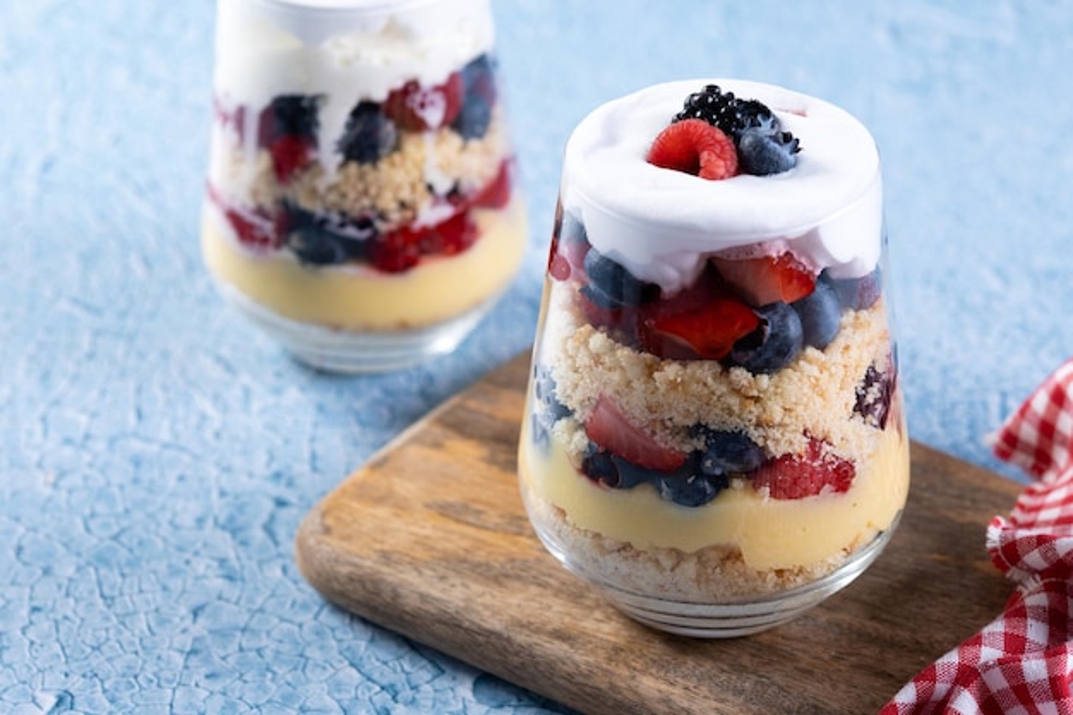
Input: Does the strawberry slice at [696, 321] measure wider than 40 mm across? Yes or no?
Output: no
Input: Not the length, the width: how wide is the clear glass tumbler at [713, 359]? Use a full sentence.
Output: Measured across, the clear glass tumbler at [713, 359] comes to 79 mm.
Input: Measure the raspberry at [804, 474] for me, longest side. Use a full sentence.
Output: End to end, the raspberry at [804, 474] spans about 22 mm.
